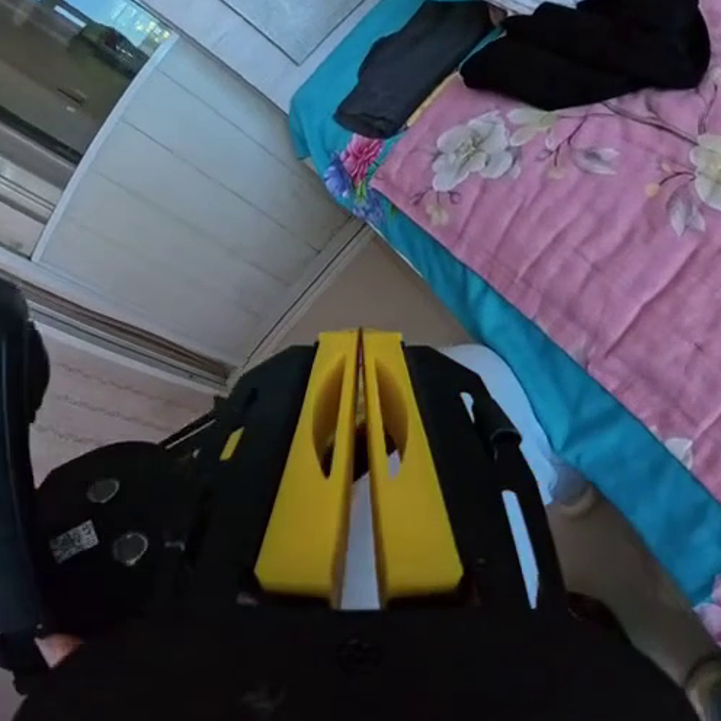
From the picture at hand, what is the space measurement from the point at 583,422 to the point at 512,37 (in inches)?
19.24

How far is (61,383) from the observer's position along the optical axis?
1.08 m

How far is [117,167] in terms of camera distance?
3.229 ft

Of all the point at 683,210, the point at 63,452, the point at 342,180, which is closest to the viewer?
the point at 683,210

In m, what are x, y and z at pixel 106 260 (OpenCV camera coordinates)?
(-0.841, -0.318, 1.166)

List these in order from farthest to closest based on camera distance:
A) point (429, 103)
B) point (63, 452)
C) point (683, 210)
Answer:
point (63, 452)
point (429, 103)
point (683, 210)

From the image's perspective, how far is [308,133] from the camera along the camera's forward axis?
0.79m

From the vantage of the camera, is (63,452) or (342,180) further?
(63,452)

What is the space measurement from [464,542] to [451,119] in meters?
0.56

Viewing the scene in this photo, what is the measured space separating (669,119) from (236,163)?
1143mm

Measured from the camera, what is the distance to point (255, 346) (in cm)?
167.7

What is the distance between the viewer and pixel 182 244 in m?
1.24

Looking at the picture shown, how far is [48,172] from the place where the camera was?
1.80m

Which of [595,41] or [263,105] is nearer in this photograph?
[595,41]

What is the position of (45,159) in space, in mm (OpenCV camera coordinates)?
(-1907, -1177, 1820)

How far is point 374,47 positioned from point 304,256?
828 mm

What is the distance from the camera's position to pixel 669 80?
0.28m

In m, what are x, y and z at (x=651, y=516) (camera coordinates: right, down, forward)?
(0.241, 0.133, 0.275)

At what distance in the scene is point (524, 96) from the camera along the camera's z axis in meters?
0.40

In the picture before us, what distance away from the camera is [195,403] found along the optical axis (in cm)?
154.2

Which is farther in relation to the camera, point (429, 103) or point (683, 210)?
point (429, 103)

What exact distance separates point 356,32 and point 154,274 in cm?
98.5

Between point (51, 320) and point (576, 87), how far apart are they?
1560mm
